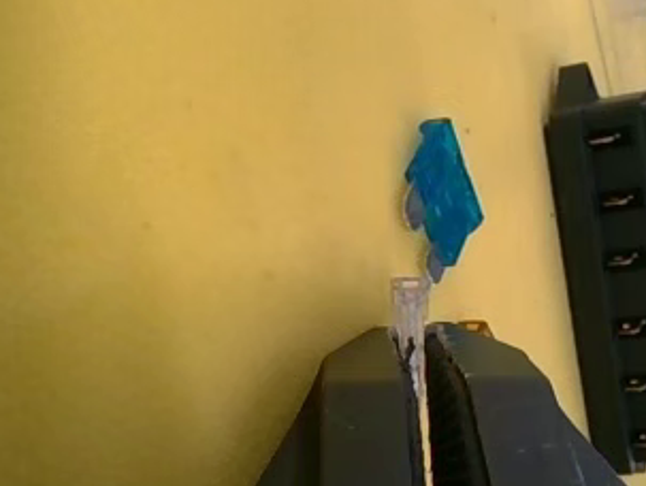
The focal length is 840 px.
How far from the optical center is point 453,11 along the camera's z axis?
0.149 m

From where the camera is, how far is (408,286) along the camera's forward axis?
0.104 metres

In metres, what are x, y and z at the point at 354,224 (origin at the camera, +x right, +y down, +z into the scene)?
(0.004, -0.002, 0.105)

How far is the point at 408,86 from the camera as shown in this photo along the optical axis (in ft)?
0.414

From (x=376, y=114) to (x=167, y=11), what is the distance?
0.043 metres

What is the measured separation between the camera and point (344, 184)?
0.340ft

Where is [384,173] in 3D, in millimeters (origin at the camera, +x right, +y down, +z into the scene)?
(8, -9, 115)

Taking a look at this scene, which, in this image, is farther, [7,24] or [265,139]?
[265,139]

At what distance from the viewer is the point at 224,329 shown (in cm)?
7.8

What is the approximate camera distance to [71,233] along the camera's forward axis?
0.064 metres

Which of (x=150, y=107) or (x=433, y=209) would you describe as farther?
(x=433, y=209)

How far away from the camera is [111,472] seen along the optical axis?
0.214 ft

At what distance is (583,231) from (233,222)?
5.69 inches

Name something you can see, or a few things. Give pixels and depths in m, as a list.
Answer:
- pale grey fuse [408, 303]: 0.103 m

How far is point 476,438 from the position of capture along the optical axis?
7.2 cm

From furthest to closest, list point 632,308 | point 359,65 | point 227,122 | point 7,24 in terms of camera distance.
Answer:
point 632,308 → point 359,65 → point 227,122 → point 7,24
